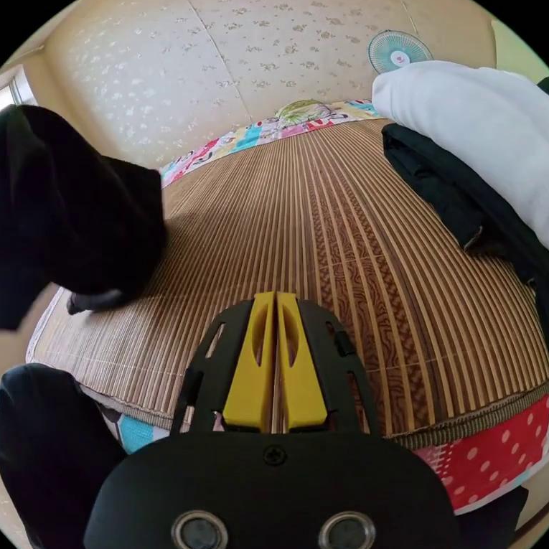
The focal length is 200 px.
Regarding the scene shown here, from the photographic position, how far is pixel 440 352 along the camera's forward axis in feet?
0.362

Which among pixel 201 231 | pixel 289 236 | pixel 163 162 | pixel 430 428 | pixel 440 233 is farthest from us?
pixel 163 162

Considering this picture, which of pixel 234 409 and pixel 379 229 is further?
pixel 379 229

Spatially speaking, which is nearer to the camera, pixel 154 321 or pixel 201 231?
pixel 154 321

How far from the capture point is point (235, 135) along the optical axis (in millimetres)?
1182

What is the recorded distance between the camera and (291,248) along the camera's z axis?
0.802 feet

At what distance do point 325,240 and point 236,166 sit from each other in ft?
1.685

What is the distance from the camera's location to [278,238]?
0.266m

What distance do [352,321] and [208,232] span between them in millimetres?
290

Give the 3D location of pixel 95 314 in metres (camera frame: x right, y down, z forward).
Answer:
(-0.370, 0.070, 0.313)

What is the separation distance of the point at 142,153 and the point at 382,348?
7.230 feet

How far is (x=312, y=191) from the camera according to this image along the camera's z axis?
32.9cm

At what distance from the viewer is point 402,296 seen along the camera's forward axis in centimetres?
15.3

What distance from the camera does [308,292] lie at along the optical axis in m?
0.191

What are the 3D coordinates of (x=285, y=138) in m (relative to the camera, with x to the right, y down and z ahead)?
(0.044, -0.540, 0.706)

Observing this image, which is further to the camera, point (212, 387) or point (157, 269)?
point (157, 269)

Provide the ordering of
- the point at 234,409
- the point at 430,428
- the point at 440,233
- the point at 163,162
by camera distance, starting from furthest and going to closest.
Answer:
the point at 163,162 > the point at 440,233 > the point at 430,428 > the point at 234,409

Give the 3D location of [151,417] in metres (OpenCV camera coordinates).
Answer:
(-0.127, 0.141, 0.149)

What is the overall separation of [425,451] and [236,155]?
3.036ft

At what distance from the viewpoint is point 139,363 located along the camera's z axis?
0.197 meters

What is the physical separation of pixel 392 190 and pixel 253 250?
229 mm

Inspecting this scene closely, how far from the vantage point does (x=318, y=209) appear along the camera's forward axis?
28.4 cm

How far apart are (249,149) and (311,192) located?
577 mm
